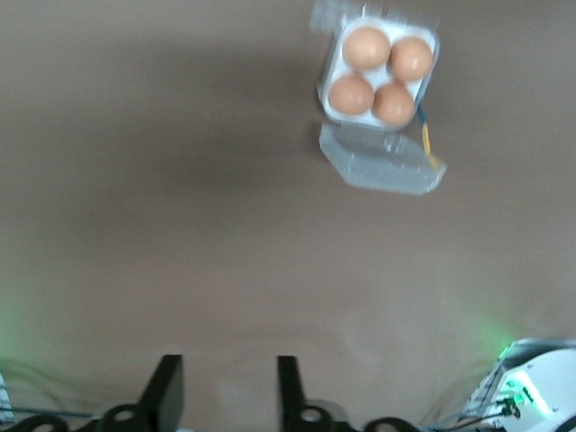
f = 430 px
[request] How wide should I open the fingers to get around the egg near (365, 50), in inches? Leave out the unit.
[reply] 1.7
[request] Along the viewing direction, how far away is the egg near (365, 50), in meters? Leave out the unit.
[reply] 0.401
